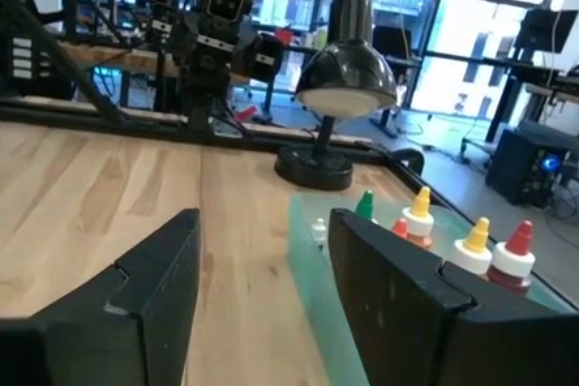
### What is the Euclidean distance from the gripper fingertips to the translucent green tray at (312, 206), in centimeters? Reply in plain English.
The fingertips are 34.7 centimetres from the translucent green tray.

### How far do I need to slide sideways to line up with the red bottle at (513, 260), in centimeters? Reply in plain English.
Probably 19.9 centimetres right.

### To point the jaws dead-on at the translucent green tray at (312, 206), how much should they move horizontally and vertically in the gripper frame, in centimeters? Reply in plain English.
In the gripper's frame, pointing the fingers straight at the translucent green tray at (312, 206) calls for a shift of 7.0 centimetres right and 14.7 centimetres down.

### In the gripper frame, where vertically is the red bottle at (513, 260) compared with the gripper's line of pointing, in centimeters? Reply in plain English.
Moving 12.7 centimetres down aligns it.

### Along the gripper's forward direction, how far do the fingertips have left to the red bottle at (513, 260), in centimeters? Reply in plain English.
Roughly 17.7 centimetres ahead of the tips.

